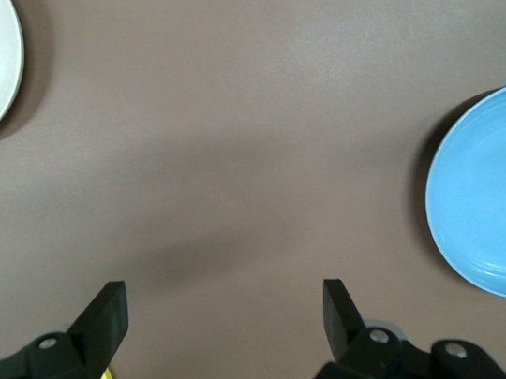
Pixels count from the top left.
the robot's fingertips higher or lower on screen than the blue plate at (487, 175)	lower
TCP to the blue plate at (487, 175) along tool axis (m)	0.167
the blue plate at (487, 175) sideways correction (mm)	right by 231
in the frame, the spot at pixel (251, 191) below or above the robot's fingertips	above
